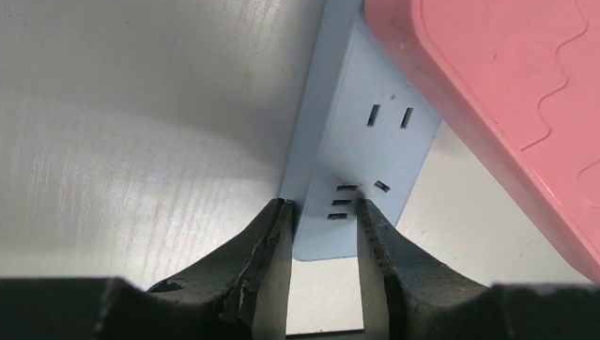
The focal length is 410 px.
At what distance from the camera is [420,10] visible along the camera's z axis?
0.279 feet

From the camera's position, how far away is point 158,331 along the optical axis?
41 millimetres

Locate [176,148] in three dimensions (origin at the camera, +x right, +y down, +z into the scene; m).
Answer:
(-0.043, -0.007, 0.145)

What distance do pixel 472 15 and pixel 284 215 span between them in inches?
2.92

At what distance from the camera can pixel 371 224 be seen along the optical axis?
4.47 inches

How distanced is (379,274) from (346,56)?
0.066m

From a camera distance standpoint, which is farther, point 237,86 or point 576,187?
point 237,86

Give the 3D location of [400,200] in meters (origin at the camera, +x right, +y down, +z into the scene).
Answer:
(0.038, 0.012, 0.154)

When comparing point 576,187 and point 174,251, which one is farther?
point 174,251

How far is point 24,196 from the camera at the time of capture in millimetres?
137

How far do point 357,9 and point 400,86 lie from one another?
1.12 inches

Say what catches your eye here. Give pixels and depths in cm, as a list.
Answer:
- plug (564, 69): 9.7 cm
- power strip (360, 139): 13.3 cm

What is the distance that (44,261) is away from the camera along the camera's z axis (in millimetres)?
153

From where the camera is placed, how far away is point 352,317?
0.251m

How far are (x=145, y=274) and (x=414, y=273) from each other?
0.130 meters

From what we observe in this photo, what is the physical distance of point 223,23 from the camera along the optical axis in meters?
0.125

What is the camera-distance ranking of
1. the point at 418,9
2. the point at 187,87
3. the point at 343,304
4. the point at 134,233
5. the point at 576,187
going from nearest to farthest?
the point at 418,9
the point at 576,187
the point at 187,87
the point at 134,233
the point at 343,304

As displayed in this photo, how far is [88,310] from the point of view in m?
0.033
